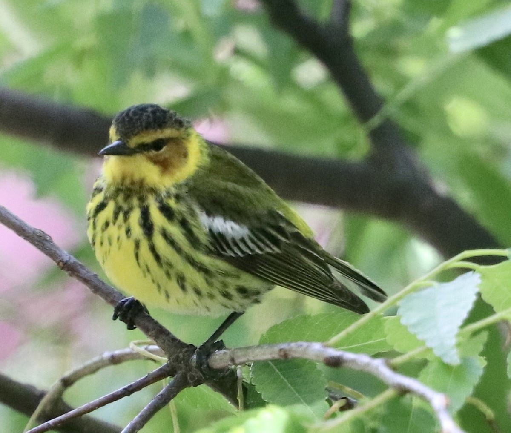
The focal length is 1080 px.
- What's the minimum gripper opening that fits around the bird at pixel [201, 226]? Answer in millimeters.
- 65 mm
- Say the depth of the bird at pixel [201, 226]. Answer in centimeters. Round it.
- 35 cm
